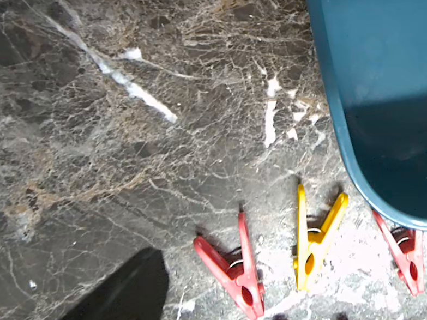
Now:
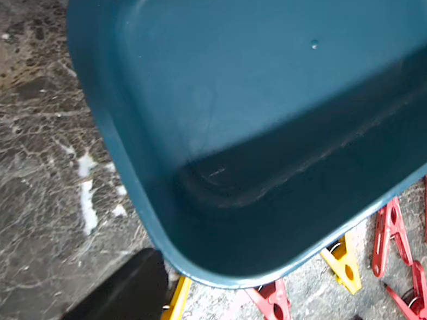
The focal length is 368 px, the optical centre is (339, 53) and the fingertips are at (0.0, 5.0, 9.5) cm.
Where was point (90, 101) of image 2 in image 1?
[296, 28]
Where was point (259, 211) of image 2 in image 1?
[411, 168]
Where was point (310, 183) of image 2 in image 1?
out of view
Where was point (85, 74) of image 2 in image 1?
out of view
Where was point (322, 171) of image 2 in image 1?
out of view
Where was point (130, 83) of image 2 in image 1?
[318, 22]
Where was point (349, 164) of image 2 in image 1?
out of view
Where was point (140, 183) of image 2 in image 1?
[340, 105]
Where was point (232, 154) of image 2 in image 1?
[390, 108]
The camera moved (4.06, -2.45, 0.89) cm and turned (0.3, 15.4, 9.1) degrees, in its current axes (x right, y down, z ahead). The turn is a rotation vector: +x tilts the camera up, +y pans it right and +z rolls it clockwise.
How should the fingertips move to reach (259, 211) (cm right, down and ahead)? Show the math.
Same point in image 1: (411, 168)
Lens distortion: small
Corrected for the turn = (411, 168) rotated by (-0.3, -15.4, -9.1) degrees = (329, 163)
Shift in x = 329 - 259 = 70 px
Pixels from centre = 329 - 339 = -10 px
Depth = (focal length * move right - pixels from centre * move ahead) / shift = (368 * 4.06 - (-10) * 0.89) / 70 = (1494.08 - (-8.9)) / 70 = 1502.98 / 70 = 21.5 cm
Right of the camera ~ -4.7 cm
Down from the camera ~ 8.6 cm
From the fingertips = (right, down, depth) - fingertips = (-4.7, 8.6, 21.5) - (0.0, 5.0, 9.5) = (-4.7, 3.6, 12.0) cm
Between the fingers? no
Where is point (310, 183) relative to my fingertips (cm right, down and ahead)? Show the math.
Same point in image 1: out of view, so can't triangulate
Depth by eye ~ 23.0 cm
Right of the camera ~ -1.8 cm
Down from the camera ~ 7.6 cm
From the fingertips = (right, down, depth) - fingertips = (-1.8, 7.6, 23.0) - (0.0, 5.0, 9.5) = (-1.8, 2.6, 13.5) cm
Between the fingers? no
